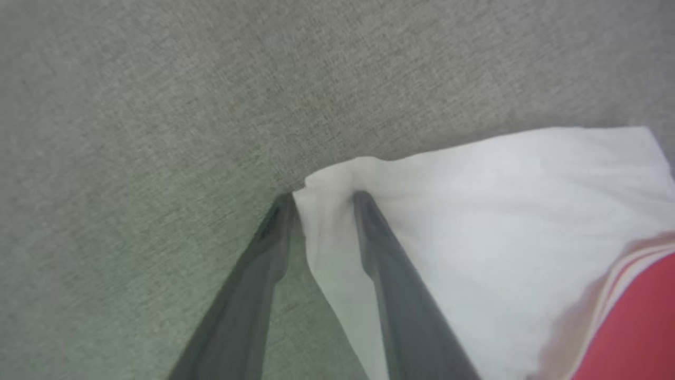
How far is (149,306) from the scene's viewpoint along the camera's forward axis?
83 millimetres

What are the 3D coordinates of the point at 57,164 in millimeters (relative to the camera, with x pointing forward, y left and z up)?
(72, 83, 5)

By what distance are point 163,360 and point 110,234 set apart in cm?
5.1

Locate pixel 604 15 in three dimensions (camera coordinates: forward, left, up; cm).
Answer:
(8.0, -9.0, 5.6)

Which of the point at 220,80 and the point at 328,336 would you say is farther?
the point at 328,336

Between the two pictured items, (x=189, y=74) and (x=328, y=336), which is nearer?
(x=189, y=74)

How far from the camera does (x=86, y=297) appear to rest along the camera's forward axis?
0.081 metres

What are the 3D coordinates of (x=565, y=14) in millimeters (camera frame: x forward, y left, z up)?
(77, -73, 54)

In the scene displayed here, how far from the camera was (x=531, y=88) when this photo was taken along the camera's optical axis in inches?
3.31

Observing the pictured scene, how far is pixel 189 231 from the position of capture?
0.078 meters

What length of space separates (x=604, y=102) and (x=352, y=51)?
0.091 metres

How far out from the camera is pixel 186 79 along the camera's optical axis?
69 mm

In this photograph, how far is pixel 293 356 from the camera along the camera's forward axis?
0.301 feet

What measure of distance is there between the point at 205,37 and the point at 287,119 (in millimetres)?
30

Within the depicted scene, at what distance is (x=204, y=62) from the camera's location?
69 mm

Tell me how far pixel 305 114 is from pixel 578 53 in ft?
0.308

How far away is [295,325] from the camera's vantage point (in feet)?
0.291

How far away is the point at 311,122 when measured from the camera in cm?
8.0

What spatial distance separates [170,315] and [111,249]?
1.14 inches

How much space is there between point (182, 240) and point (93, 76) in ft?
0.173
